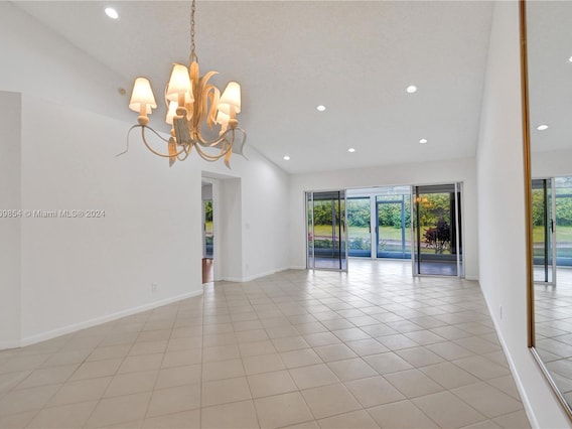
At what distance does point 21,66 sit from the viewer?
372cm

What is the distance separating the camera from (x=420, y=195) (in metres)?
6.96

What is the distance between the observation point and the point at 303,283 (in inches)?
253

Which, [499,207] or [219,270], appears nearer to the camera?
[499,207]

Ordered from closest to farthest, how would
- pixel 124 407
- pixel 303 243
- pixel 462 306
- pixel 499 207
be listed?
pixel 124 407, pixel 499 207, pixel 462 306, pixel 303 243

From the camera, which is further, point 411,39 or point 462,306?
point 462,306

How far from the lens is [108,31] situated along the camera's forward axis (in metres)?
3.94

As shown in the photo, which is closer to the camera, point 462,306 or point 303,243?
point 462,306

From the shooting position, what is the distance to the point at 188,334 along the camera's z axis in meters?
3.63

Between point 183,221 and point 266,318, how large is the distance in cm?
242

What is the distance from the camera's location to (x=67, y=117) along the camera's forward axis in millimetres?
3836

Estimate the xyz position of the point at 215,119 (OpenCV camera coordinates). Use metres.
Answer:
(-0.74, -1.00, 3.11)

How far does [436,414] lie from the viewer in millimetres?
2003

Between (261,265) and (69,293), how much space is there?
161 inches

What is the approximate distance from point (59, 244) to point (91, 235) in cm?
36

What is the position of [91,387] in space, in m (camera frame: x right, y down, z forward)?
(-1.62, 1.45, 2.52)

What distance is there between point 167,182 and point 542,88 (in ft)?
16.3

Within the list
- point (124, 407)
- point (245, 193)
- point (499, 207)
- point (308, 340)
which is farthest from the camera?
point (245, 193)

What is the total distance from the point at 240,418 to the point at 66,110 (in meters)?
4.09

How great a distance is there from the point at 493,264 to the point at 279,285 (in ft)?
13.1

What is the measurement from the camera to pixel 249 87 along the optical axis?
4709 mm

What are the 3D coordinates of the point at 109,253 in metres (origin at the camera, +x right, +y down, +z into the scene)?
(-2.48, 0.55, 4.23)

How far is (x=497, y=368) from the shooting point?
2.56 meters
